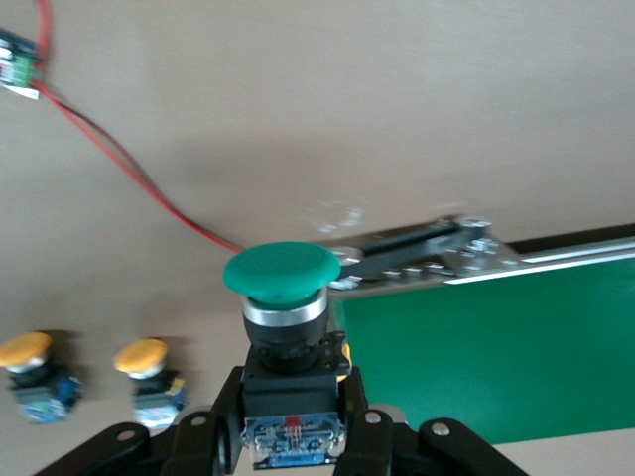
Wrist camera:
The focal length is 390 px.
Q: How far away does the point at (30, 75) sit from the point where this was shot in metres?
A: 0.260
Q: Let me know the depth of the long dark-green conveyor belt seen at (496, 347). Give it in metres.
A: 0.269
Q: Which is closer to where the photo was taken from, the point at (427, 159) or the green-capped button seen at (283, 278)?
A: green-capped button seen at (283, 278)
